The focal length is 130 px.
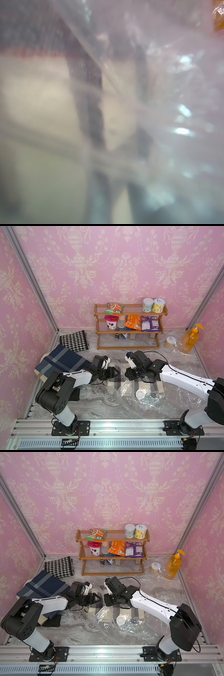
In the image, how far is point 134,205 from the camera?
89mm

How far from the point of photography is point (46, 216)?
7.1 cm

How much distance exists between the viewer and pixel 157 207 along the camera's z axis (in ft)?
0.583

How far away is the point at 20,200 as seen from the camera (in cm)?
5.4

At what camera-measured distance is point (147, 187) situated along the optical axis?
0.556ft

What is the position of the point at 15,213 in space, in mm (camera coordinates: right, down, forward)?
(-45, 45, 52)

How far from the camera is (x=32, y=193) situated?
0.197 ft

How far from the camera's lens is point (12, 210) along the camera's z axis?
5.1 centimetres

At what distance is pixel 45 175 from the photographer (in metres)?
0.065

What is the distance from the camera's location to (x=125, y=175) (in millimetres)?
103
